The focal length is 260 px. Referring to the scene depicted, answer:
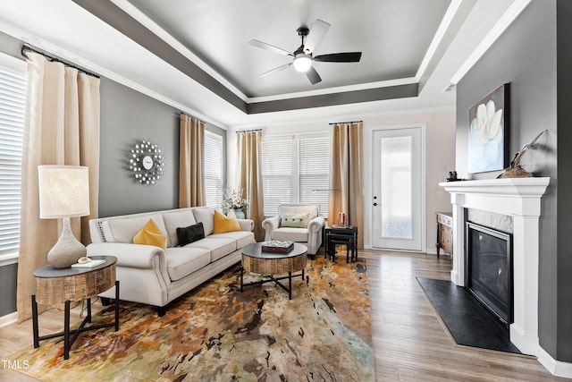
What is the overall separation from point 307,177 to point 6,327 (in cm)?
457

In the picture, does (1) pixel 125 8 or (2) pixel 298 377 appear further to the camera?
(1) pixel 125 8

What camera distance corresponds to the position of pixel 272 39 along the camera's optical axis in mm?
3049

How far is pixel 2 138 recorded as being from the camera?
230cm

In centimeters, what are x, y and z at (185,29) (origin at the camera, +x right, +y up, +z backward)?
(-111, 177, -282)

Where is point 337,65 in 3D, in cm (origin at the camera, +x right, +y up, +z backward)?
(74, 180, -369)

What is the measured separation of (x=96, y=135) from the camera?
292 cm

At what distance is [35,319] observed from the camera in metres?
1.98

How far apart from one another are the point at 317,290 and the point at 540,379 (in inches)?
73.9

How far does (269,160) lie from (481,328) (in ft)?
14.6

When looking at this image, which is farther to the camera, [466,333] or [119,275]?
[119,275]

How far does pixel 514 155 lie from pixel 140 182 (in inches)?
168

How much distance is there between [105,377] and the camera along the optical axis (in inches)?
65.0

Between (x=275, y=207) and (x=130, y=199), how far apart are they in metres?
2.91

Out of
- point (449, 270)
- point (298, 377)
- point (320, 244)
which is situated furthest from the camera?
point (320, 244)

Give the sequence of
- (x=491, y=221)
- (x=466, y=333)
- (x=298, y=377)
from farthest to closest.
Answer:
(x=491, y=221) > (x=466, y=333) > (x=298, y=377)

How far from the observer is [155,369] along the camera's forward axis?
1.73 m

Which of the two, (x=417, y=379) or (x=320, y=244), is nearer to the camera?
(x=417, y=379)

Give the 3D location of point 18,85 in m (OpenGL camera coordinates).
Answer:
(-2.52, 0.99, -2.41)

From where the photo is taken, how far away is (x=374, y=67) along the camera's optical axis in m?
3.78

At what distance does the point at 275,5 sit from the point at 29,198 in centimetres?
292

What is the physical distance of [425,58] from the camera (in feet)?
11.1

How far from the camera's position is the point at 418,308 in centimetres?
262
